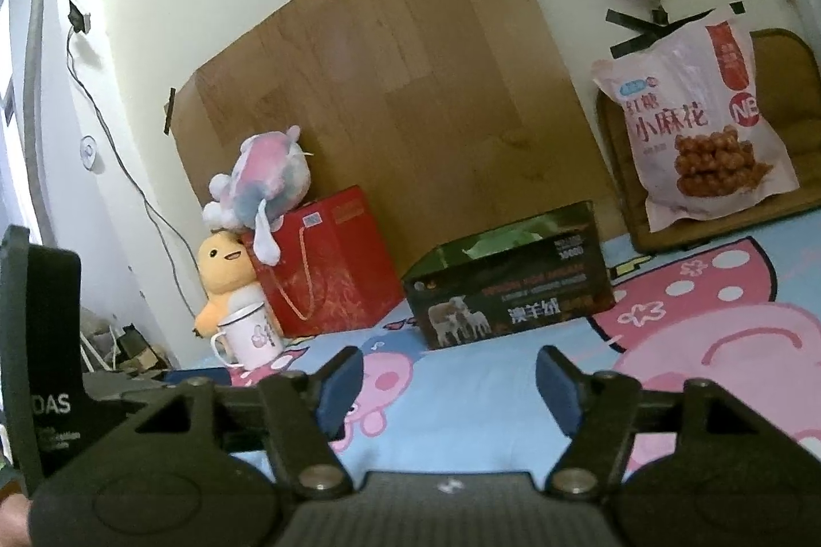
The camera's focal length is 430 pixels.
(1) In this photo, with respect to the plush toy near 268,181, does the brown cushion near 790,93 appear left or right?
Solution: right
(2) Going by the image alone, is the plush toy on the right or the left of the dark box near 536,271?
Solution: left
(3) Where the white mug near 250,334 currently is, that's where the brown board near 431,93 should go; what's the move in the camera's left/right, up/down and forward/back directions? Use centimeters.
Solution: 27.6 to the left; 35.4 down; 0.5 forward
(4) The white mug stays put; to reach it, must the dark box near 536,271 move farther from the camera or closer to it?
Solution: farther
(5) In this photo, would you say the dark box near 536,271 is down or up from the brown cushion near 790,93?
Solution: down
